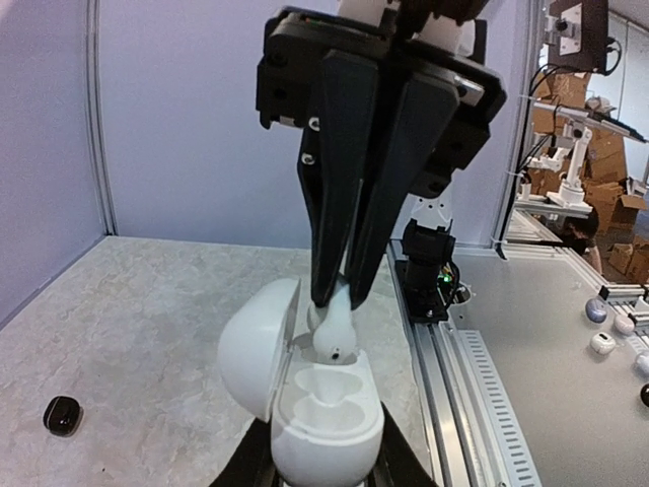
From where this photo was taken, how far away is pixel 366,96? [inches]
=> Roughly 4.0 inches from the viewpoint.
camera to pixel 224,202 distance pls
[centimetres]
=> Around 79.3 centimetres.
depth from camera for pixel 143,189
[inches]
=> 31.2 inches from the camera.
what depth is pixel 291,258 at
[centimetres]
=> 72.6 centimetres.
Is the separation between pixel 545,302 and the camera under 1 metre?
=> Yes.
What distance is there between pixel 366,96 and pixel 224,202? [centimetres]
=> I'd say 73.4 centimetres.
